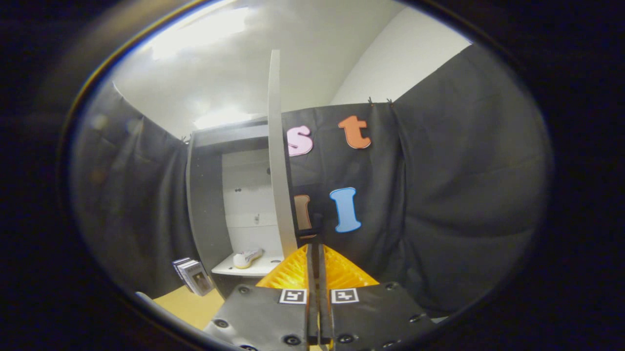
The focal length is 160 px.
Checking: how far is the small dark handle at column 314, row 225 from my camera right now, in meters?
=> 0.941 m
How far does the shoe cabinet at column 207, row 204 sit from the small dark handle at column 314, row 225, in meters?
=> 0.620 m
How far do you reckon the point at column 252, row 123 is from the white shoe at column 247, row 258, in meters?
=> 0.582 m
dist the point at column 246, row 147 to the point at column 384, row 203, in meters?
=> 0.812 m
